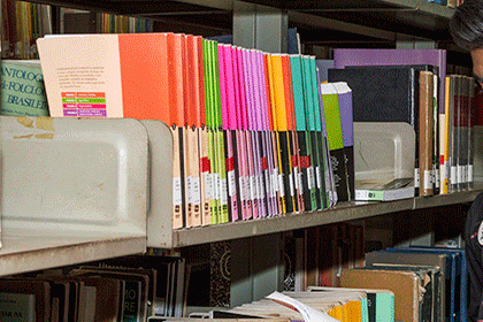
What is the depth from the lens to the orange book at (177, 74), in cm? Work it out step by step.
Opposite edges: (175, 33), (176, 126)
Real size parallel to the image plane ≈ 14.9 cm
Apparent size = √((176 - 175)² + (126 - 33)²) = 93 px
Focal length ≈ 950 px
Distance from the camera = focal length · real size / apparent size = 950 · 14.9 / 93 = 152.2 cm
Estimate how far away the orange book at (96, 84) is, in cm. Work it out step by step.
Opposite edges: (43, 78), (168, 79)
Real size parallel to the image plane ≈ 20.4 cm
Apparent size = √((168 - 43)² + (79 - 78)²) = 125 px
Distance from the camera = focal length · real size / apparent size = 950 · 20.4 / 125 = 155.0 cm
